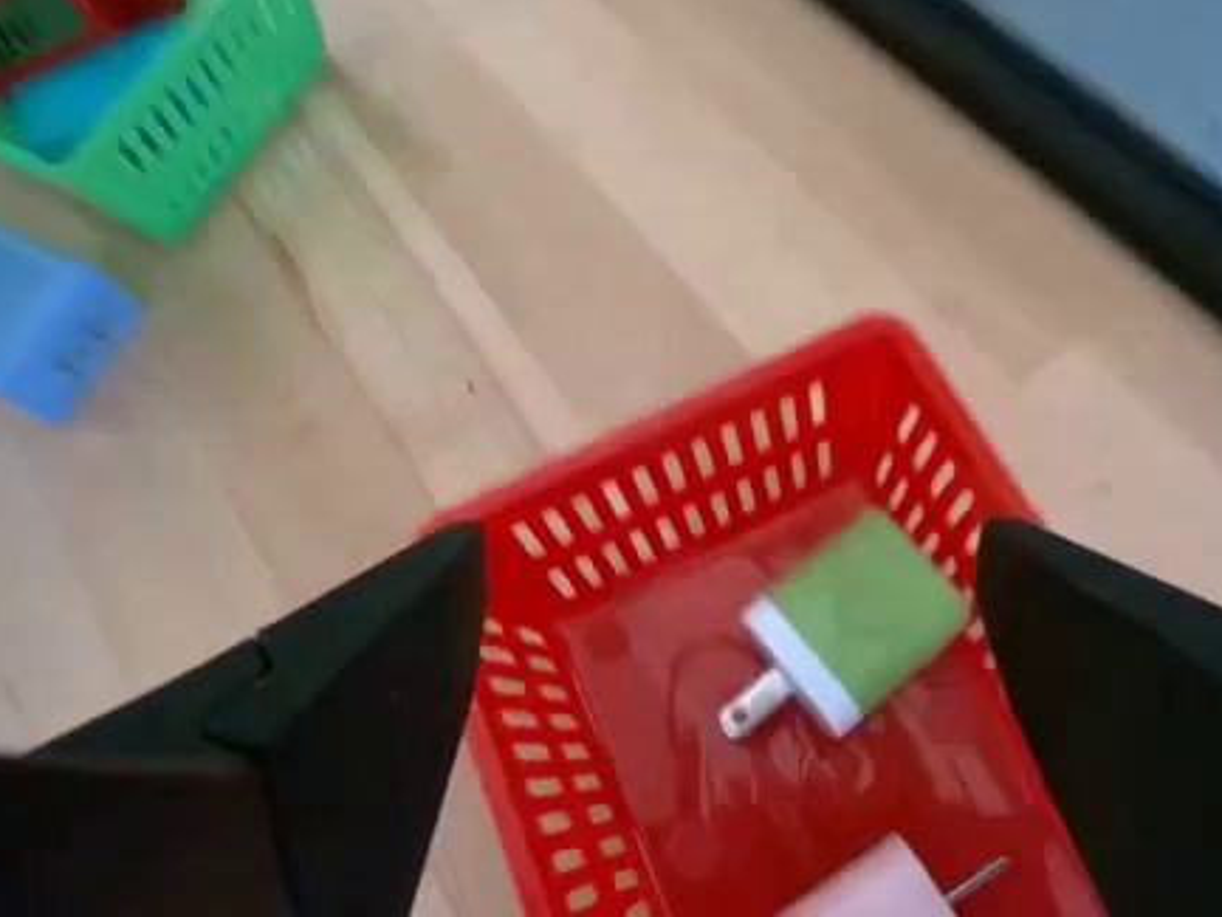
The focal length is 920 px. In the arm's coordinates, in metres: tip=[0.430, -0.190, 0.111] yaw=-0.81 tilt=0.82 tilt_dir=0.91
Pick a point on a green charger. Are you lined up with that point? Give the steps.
Green charger: at (859, 622)
Where the gripper would land if lowered vertically: (781, 691)
Offset right in the image ≈ 0.017 m
Offset up in the image ≈ 0.012 m
Image right, in the arm's axes = (cos(yaw), sin(yaw)) = (cos(-0.81), sin(-0.81)) = (0.689, -0.724)
Image up, in the arm's axes = (-sin(yaw), cos(yaw)) = (0.724, 0.689)
Move = offset right * image right + offset up * image up = 0.017 * (0.689, -0.724) + 0.012 * (0.724, 0.689) = (0.020, -0.004) m
New position = tip + move = (0.430, -0.190) + (0.020, -0.004) = (0.450, -0.194) m
Distance to move = sqrt(0.020^2 + (-0.004)^2) = 0.02040 m
Lined up (within 0.02 m)? 0.02040 >= 0.02, so no
